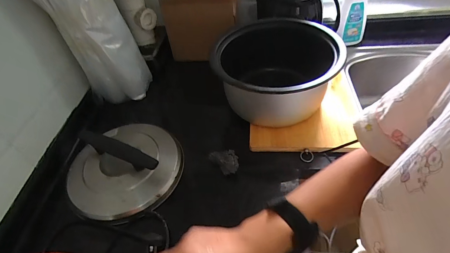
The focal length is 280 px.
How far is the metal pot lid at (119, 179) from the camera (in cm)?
67.4
